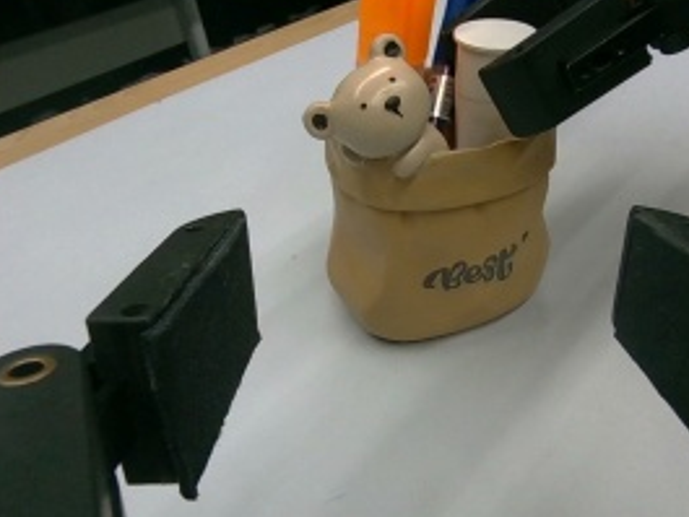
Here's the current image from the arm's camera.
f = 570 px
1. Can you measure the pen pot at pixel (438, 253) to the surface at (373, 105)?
5.5 cm
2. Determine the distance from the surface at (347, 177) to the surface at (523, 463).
10.5 cm
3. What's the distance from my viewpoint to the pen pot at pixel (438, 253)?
18.1 cm
